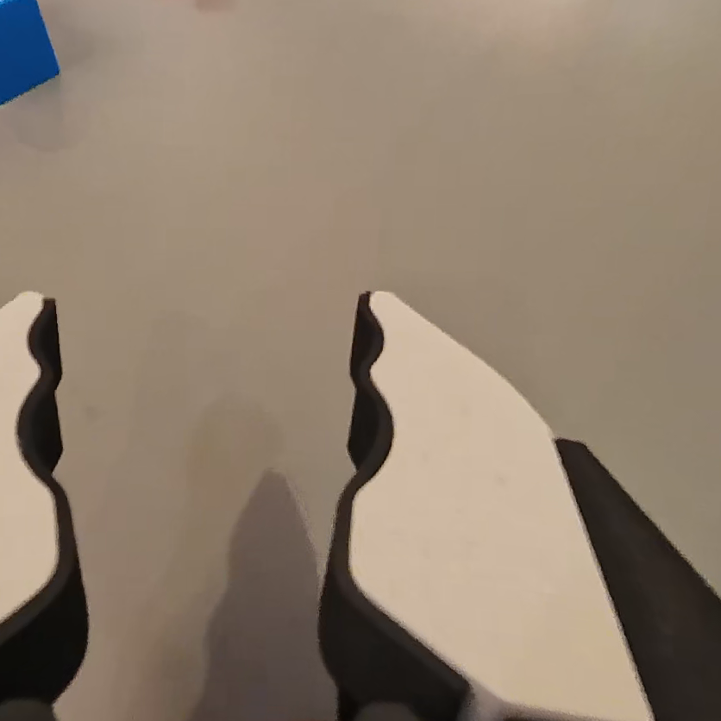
> Distance from pixel x=247, y=558 to pixel x=451, y=583, in m?
Around 0.112 meters.
> I want to know how far pixel x=141, y=561 is from pixel x=286, y=508. Report lengths in m.
Around 0.040 meters.
> What depth would a depth sensor at the camera report for pixel x=549, y=183, in m?
Around 0.253 meters.
> Does pixel x=247, y=558 lie beyond 0.3 meters of the camera?
No.
> Distance of pixel x=549, y=183 relative to pixel x=609, y=336, in m?
Around 0.062 meters.
